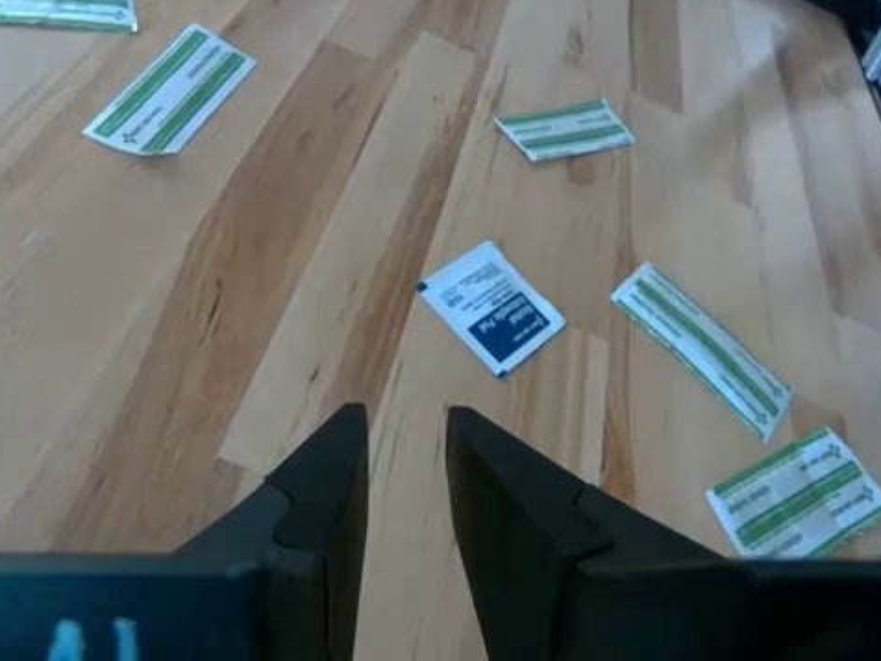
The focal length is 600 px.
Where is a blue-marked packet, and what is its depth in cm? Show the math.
Location: (476, 291)
Opposite edges: (451, 264), (534, 351)
Apparent size = sqrt((534 - 451)^2 + (351 - 264)^2) = 120 px
Actual size: about 5.0 cm
Depth = focal length * actual size / apparent size = 600 * 5.0 / 120 = 25.0 cm
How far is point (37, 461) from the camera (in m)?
0.170
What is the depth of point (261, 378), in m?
0.204
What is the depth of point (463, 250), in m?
0.264
